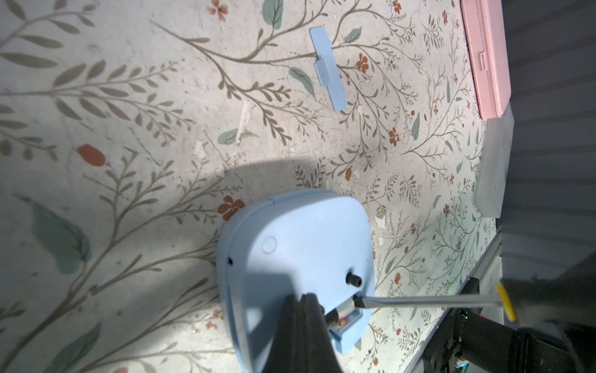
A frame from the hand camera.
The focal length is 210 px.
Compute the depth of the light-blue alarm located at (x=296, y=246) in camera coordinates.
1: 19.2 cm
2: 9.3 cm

2

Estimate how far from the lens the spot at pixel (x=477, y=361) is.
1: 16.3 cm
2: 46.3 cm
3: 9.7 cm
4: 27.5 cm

4

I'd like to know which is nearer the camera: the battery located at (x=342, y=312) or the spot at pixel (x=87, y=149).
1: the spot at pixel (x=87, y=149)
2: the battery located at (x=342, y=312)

1

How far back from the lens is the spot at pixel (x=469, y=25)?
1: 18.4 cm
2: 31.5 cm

2

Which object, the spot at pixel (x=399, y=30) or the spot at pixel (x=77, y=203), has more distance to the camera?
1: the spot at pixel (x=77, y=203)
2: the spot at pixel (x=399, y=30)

2

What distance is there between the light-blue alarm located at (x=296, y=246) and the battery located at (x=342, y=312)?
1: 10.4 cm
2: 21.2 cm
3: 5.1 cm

3

